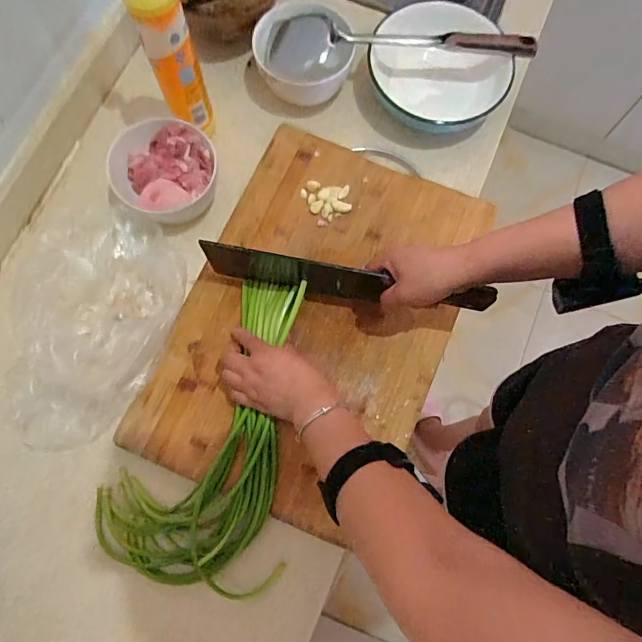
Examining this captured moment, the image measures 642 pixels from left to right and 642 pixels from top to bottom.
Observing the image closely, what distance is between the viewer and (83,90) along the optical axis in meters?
0.634

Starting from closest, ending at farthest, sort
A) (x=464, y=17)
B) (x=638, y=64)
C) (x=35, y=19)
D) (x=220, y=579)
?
(x=220, y=579), (x=35, y=19), (x=464, y=17), (x=638, y=64)

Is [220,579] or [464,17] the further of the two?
[464,17]

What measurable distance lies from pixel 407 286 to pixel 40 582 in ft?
1.688

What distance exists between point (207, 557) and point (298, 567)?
0.102 metres

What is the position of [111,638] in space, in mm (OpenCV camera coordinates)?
(-229, 351, 471)

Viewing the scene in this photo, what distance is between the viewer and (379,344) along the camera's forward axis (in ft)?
1.798

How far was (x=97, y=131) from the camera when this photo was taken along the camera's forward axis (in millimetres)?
642

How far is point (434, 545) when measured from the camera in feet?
0.884

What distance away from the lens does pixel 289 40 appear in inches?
25.77

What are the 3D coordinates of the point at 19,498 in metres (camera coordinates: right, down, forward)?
(-0.351, 0.210, 0.514)

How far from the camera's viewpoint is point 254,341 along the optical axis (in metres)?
0.491

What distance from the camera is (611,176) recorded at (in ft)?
5.103

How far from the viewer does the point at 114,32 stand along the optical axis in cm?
64.5

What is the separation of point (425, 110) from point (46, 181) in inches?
21.25

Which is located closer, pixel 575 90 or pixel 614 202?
pixel 614 202

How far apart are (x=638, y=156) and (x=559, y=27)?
21.54 inches

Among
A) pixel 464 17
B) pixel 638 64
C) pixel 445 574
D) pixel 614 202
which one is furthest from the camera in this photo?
pixel 638 64

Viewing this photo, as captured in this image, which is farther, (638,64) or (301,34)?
(638,64)

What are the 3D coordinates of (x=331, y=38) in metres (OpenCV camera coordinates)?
(0.015, -0.359, 0.612)

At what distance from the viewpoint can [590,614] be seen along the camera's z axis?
0.211m

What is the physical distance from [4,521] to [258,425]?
12.27 inches

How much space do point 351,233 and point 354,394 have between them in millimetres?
211
